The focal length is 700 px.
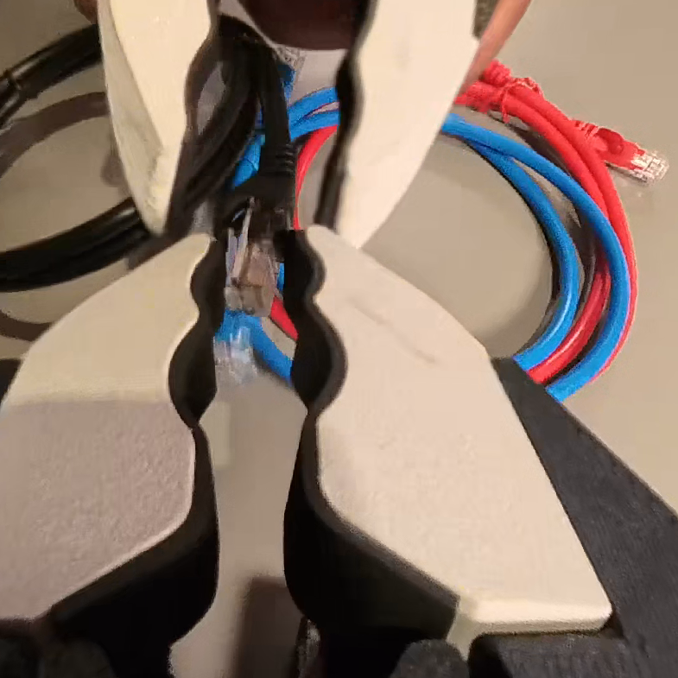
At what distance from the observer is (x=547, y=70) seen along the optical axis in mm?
314

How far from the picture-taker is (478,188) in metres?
0.275

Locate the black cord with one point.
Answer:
(9, 175)

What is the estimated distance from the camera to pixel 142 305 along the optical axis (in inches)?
4.04

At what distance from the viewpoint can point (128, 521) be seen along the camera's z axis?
0.236 ft

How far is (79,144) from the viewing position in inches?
9.83

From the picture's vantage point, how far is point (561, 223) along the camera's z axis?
26.5 cm

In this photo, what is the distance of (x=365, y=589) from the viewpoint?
0.071 m

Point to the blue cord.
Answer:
(566, 247)
